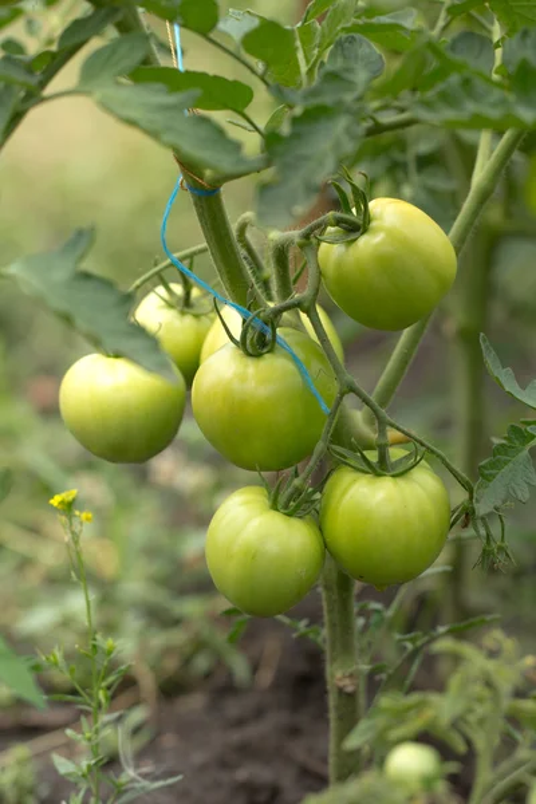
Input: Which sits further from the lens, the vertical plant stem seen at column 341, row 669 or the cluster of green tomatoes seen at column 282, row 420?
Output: the vertical plant stem
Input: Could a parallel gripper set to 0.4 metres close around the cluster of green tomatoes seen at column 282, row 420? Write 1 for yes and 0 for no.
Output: 1
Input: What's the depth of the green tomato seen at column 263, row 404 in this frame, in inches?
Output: 25.5 inches
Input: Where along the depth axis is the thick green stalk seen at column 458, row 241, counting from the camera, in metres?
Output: 0.731 metres
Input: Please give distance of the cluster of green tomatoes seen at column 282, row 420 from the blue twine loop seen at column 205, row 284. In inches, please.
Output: 4.0 inches
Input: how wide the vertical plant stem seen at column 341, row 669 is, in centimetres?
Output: 1.5 centimetres
